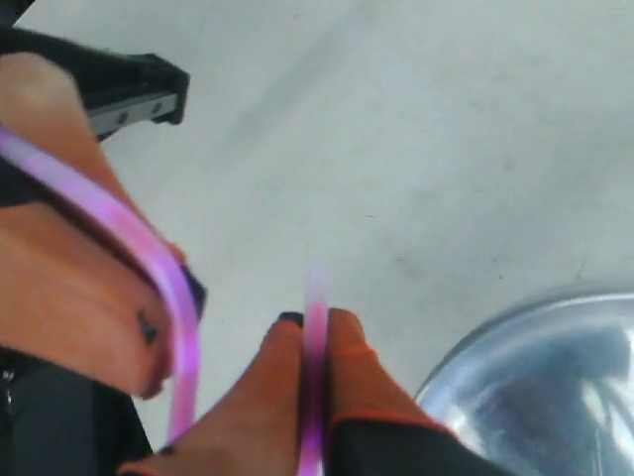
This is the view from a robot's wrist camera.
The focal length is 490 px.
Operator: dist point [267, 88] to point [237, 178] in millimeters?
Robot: 86 millimeters
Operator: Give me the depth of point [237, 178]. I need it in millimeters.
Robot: 414 millimeters
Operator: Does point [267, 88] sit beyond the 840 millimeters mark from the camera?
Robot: No
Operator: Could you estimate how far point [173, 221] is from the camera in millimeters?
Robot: 435 millimeters
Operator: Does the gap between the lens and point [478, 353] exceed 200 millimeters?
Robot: Yes
